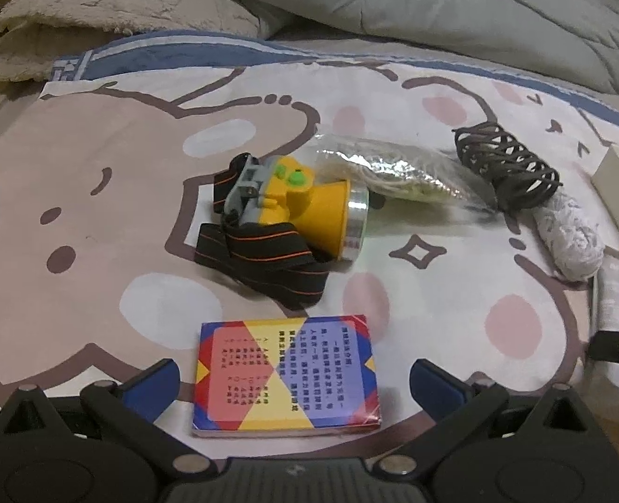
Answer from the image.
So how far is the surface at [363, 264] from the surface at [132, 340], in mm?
About 146 mm.

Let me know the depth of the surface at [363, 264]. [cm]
About 21.8 cm.

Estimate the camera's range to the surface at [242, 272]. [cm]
About 19.9 cm.

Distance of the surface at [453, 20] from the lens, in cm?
About 42.3 cm.

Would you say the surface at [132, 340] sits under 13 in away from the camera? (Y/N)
Y.

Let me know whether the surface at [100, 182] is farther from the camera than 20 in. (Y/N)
N.

